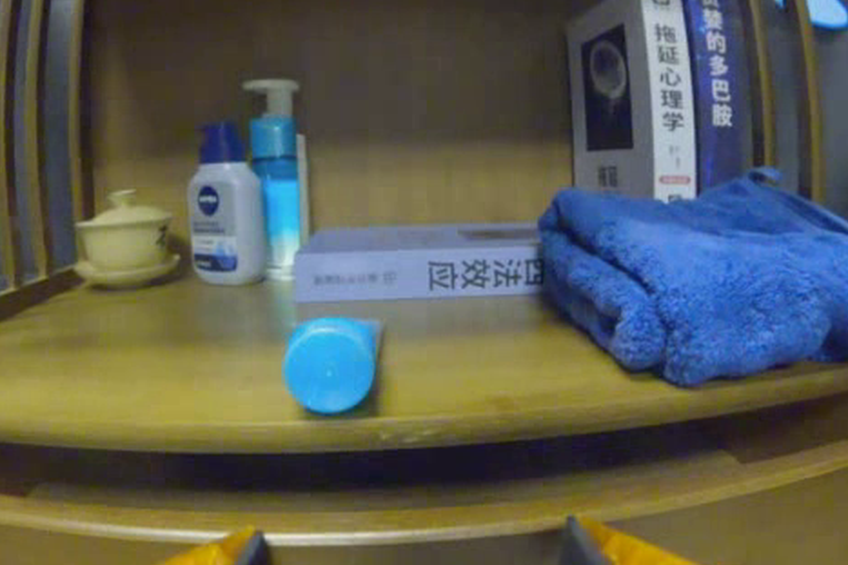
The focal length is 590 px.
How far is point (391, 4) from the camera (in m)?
0.487
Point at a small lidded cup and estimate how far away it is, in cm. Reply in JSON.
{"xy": [126, 235], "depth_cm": 42.9}
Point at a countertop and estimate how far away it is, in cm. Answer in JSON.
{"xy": [144, 371], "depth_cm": 25.3}
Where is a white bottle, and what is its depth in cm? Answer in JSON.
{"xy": [226, 211], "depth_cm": 42.8}
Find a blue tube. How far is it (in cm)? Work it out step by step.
Position in the image: (333, 366)
Edge pixels: (282, 366), (376, 366)
Size in the image = 376 - 282 = 94 px
True size ~ 3.2 cm
Distance = focal length * true size / size in the image = 590 * 3.2 / 94 = 20.1 cm
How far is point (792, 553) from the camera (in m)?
0.164
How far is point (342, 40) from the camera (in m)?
0.493
